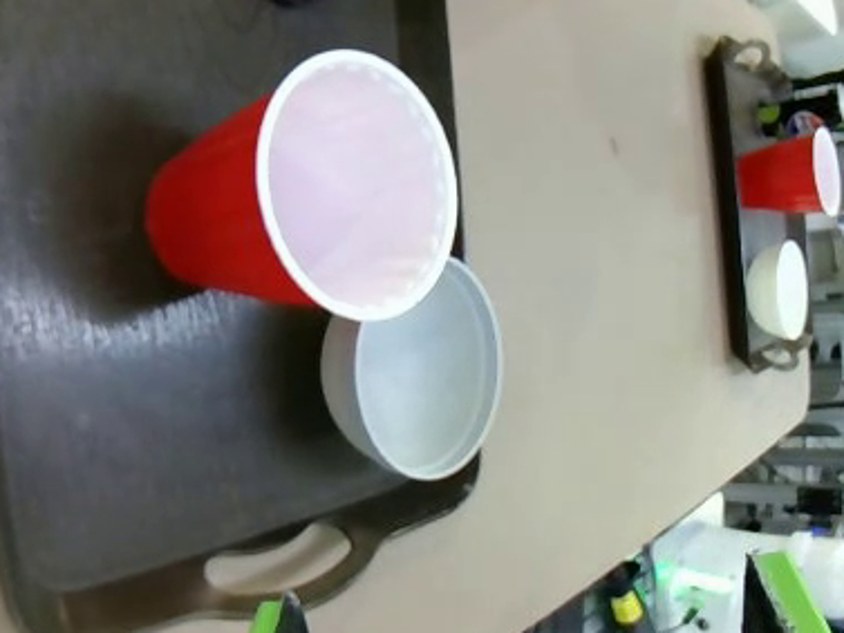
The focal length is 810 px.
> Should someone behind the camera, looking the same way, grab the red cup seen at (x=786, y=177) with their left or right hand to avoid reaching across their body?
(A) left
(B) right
B
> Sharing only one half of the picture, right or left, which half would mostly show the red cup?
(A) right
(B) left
A
